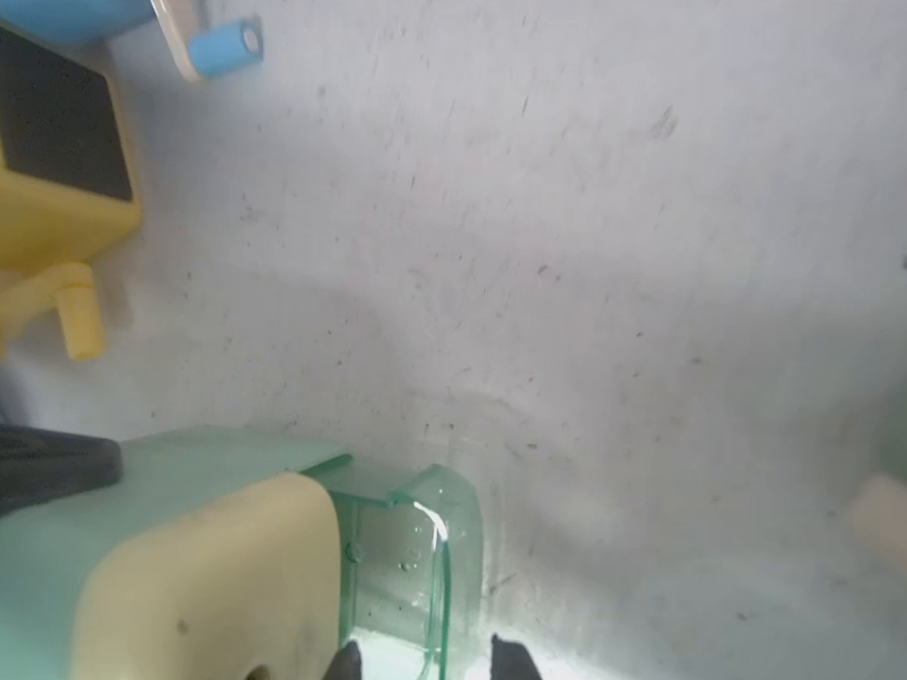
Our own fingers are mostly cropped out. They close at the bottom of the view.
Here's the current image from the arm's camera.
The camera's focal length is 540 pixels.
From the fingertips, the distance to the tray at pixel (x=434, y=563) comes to 4.2 cm.
